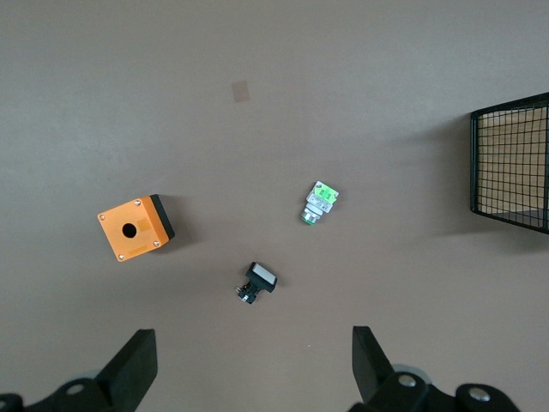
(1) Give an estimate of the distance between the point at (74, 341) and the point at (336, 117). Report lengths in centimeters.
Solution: About 58.9 cm
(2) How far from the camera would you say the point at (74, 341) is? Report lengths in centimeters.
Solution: About 58.1 cm
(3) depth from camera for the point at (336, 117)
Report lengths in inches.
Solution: About 20.1 in
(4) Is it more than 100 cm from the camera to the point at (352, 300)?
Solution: No
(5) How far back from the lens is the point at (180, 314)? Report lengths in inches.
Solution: About 22.4 in
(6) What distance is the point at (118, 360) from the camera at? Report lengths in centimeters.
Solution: About 12.2 cm
